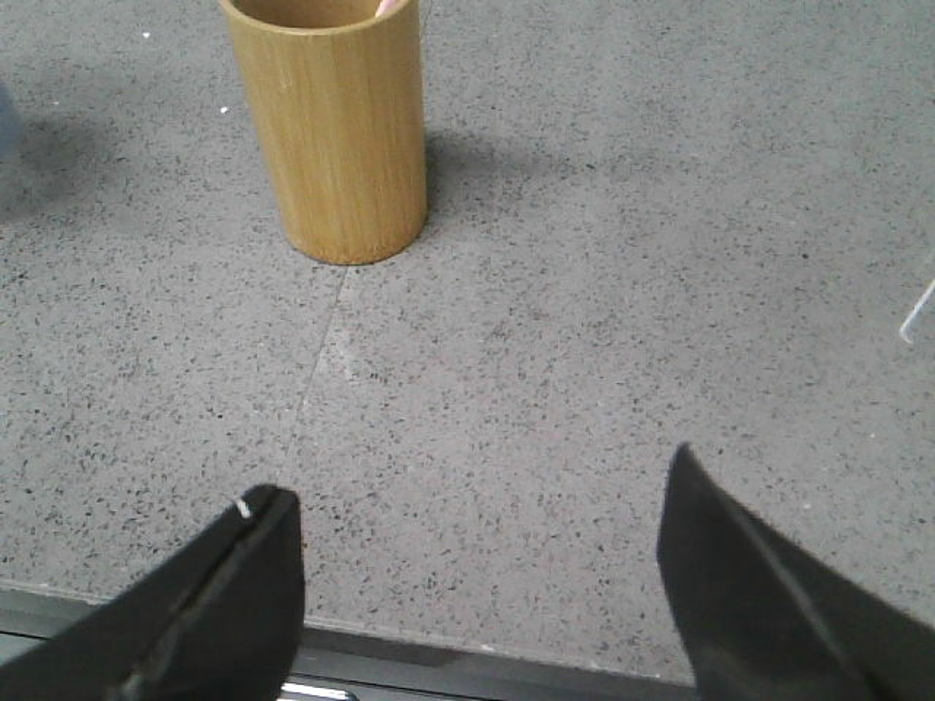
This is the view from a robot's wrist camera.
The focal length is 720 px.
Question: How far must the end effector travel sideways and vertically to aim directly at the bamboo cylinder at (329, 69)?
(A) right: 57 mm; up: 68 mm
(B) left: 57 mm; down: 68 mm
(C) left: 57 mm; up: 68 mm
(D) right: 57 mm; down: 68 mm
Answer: (C)

